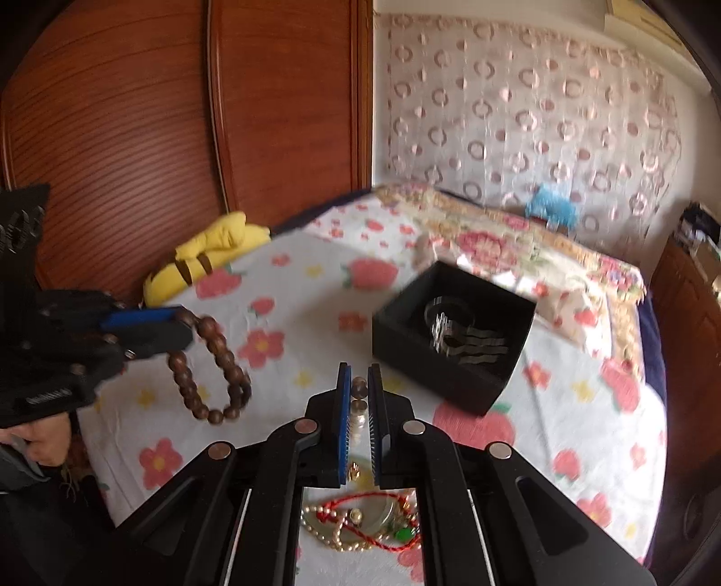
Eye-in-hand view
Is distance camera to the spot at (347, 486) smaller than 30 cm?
Yep
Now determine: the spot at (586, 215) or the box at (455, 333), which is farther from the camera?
spot at (586, 215)
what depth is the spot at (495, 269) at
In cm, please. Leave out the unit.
87.1
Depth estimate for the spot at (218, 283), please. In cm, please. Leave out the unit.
37.6
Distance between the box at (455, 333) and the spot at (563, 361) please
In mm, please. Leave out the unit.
145
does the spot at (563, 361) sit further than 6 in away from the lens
Yep
